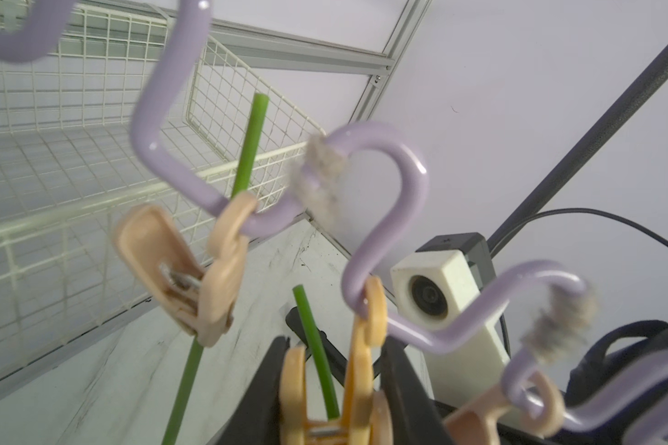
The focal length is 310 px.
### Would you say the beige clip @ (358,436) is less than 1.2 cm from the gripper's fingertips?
nope

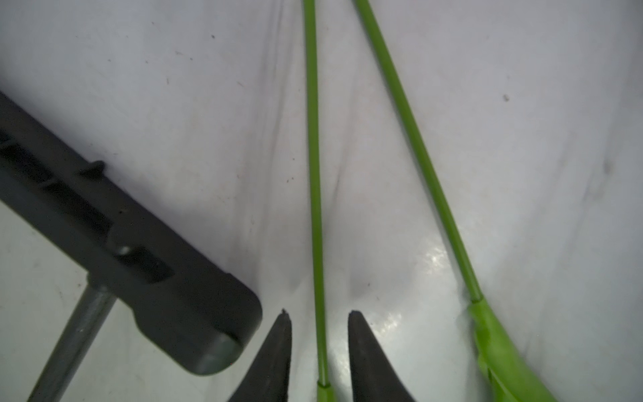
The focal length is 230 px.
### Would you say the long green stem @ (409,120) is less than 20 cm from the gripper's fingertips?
yep

